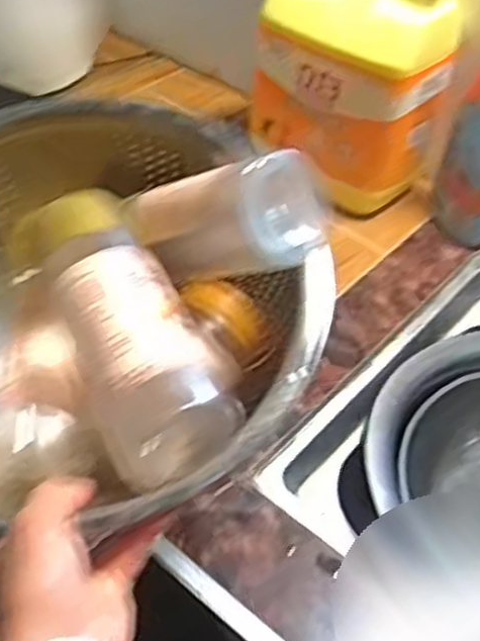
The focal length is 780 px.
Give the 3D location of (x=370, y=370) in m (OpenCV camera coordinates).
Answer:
(0.119, 0.045, 0.718)

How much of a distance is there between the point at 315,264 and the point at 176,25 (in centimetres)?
74.3

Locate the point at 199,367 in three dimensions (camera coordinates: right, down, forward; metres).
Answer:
(-0.021, 0.024, 0.394)

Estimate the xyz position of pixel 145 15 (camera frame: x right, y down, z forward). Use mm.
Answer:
(-133, -427, 1080)

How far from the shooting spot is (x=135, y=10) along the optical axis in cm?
108.0

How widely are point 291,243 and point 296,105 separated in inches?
18.06

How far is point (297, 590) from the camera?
557 mm

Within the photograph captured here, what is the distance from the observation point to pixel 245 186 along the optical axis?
410mm

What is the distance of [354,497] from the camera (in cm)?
64.2

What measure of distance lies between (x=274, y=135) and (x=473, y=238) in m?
0.251

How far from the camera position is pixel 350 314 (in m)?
0.757

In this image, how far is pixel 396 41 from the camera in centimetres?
74.5

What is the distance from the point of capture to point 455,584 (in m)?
0.749

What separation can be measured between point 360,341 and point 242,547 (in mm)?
246

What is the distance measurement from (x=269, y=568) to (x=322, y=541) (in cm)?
4.7

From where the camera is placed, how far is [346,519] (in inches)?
25.00

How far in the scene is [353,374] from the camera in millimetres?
714

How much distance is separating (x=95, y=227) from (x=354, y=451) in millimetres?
320
